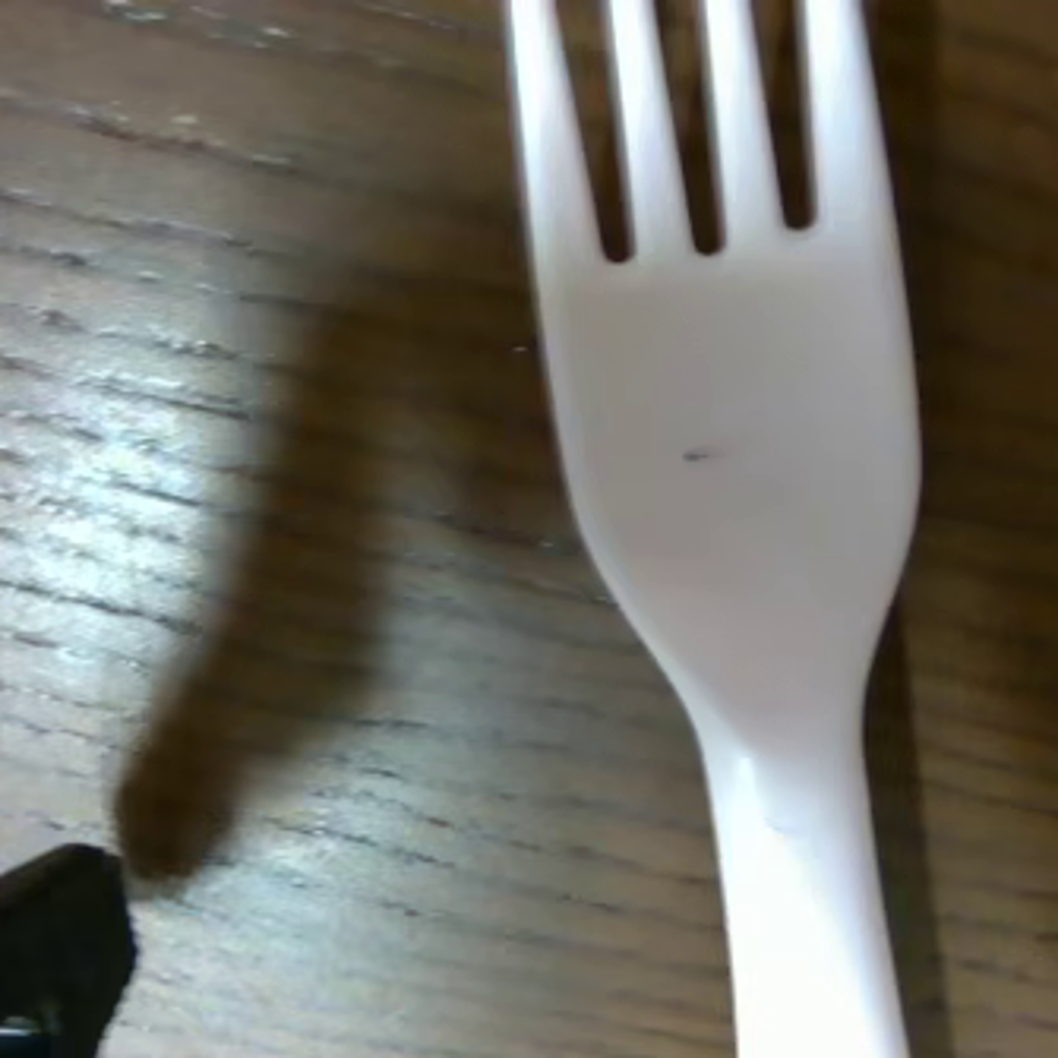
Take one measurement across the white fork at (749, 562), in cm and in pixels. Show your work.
True span ≈ 2.4 cm
Endpoints: (608, 579), (909, 543)
Span in the image = √((909 - 608)² + (579 - 543)²) = 303 px
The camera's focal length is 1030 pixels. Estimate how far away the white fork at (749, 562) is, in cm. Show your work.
Depth = focal length × true span / span in the image = 1030 × 2.4 / 303 = 8.2 cm
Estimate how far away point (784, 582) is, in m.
0.081
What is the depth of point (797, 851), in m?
0.089
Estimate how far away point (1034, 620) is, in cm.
8.3
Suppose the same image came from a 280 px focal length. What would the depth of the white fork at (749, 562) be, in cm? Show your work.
Depth = focal length × true span / span in the image = 280 × 2.4 / 303 = 2.2 cm
